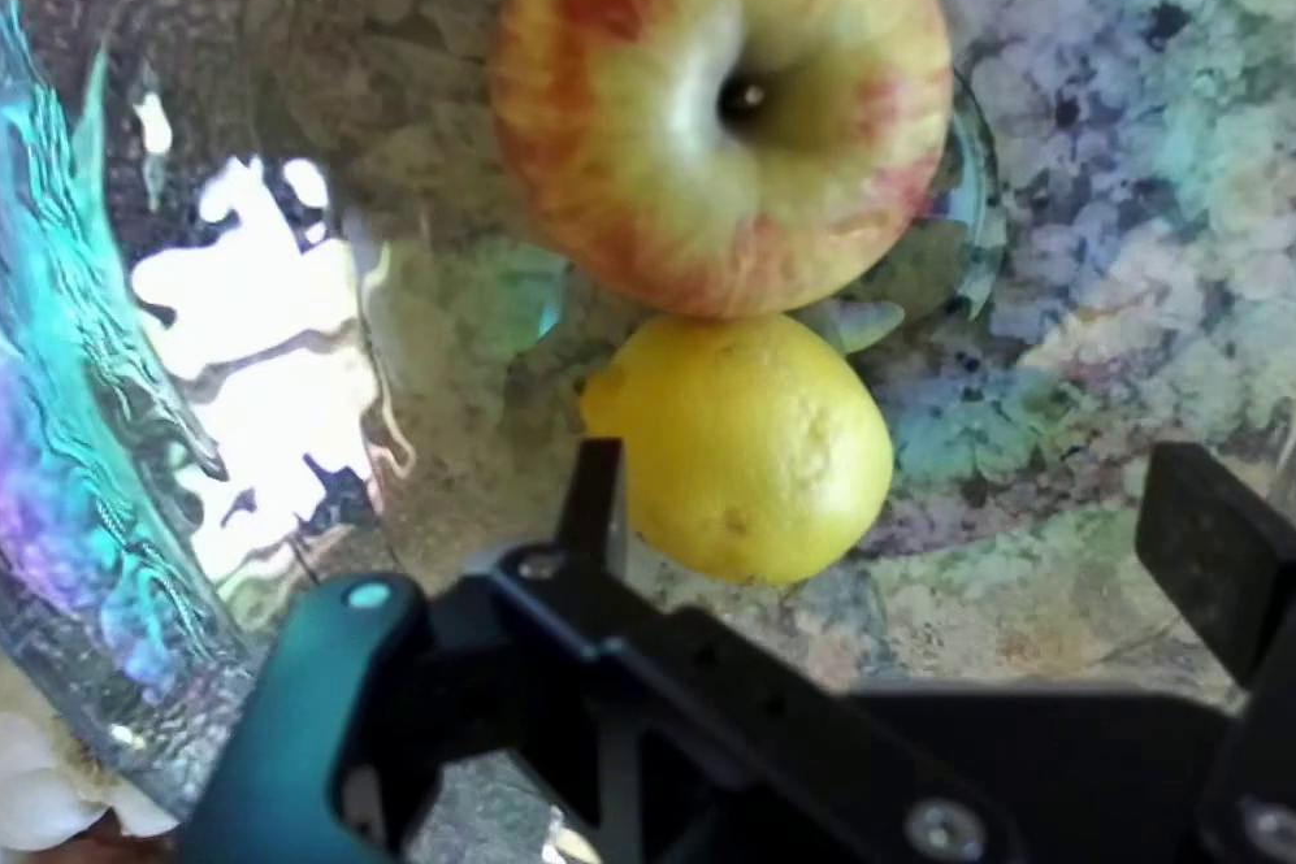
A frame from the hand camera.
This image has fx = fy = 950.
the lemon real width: 0.061 m
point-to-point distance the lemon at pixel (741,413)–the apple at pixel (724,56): 0.065 m
